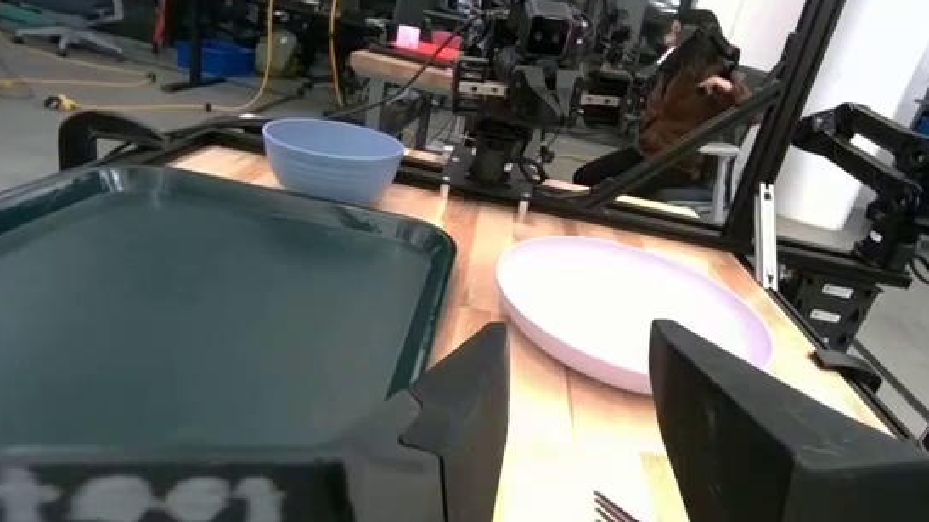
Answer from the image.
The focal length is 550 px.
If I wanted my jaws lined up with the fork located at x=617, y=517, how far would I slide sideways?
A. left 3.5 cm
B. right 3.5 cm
B
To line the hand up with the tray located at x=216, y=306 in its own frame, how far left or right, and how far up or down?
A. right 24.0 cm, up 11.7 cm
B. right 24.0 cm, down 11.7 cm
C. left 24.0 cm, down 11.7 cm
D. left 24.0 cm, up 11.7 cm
C
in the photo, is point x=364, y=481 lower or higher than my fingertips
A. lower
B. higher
A
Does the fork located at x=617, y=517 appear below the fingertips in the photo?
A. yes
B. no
A
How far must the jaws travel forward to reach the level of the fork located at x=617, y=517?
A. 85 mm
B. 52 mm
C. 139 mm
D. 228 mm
C
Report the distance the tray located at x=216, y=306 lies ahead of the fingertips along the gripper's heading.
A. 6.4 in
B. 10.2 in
B
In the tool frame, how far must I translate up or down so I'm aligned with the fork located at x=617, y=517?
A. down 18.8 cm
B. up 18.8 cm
A
